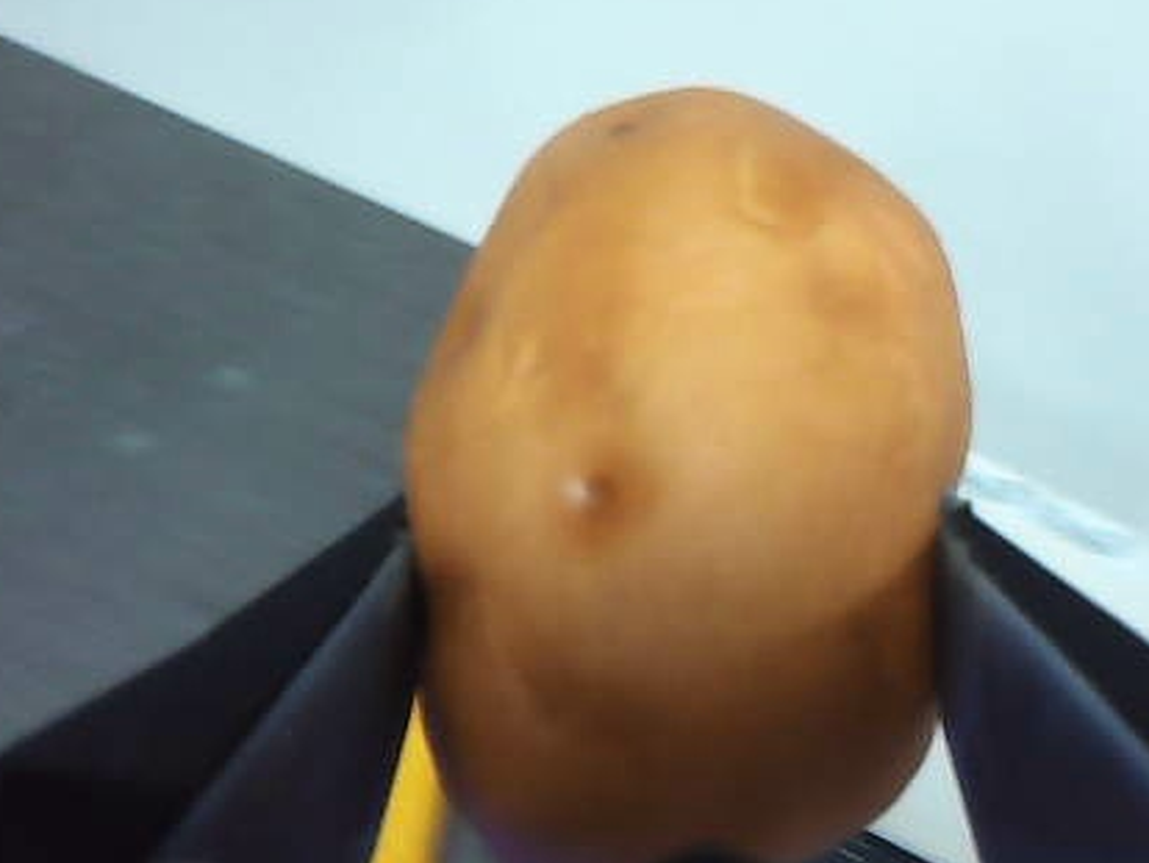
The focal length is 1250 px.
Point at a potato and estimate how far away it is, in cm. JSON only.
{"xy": [689, 417], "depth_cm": 10.4}
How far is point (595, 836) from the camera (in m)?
0.109
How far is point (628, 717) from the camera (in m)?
0.105
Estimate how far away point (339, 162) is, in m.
0.898
